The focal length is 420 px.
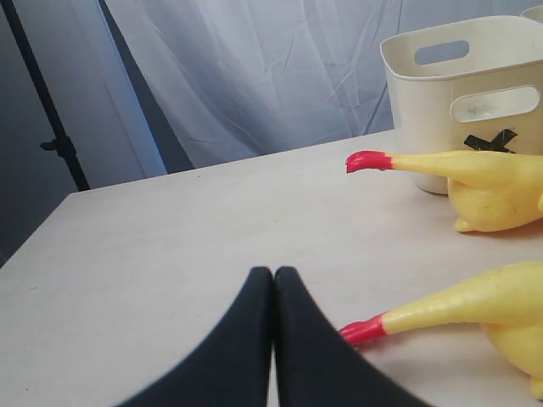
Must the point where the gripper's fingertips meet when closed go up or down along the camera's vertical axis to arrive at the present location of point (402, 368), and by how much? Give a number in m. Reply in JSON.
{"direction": "down", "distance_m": 0.105}

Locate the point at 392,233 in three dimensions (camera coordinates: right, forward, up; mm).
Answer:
(131, 452, -54)

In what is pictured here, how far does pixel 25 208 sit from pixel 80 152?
283mm

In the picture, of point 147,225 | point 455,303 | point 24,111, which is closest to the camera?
point 455,303

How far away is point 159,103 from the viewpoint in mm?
957

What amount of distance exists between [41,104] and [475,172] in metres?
0.75

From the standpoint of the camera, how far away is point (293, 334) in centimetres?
8.1

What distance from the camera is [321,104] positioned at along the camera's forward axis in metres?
0.84

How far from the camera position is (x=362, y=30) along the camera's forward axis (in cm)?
74.8

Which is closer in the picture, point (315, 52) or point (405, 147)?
point (405, 147)

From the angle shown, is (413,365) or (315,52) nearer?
(413,365)

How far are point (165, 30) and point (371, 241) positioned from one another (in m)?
0.62

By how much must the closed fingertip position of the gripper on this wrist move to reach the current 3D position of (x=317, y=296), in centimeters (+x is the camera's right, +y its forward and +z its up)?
(4.3, 27.6, -7.4)

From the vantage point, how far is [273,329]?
9.6 centimetres

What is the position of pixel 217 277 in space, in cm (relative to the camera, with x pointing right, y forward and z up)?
(-5.7, 45.2, -10.1)

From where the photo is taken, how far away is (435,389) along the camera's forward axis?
0.964 ft

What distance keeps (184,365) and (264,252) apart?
406 mm

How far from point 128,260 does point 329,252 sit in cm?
25.1

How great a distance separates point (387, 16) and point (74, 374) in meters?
0.69

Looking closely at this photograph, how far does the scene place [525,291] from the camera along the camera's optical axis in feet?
0.81

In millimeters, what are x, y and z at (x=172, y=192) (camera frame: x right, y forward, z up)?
(-156, 665, -14)

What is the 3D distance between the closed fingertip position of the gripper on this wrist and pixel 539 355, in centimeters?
22.2

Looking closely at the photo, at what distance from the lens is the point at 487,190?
1.261 ft

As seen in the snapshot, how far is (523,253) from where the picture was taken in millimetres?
386

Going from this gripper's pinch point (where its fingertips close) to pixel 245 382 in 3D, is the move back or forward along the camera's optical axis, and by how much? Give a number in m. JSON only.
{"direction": "back", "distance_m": 0.055}

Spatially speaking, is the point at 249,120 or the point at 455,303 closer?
the point at 455,303

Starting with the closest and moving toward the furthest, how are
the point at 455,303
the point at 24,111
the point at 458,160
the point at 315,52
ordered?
1. the point at 455,303
2. the point at 458,160
3. the point at 315,52
4. the point at 24,111
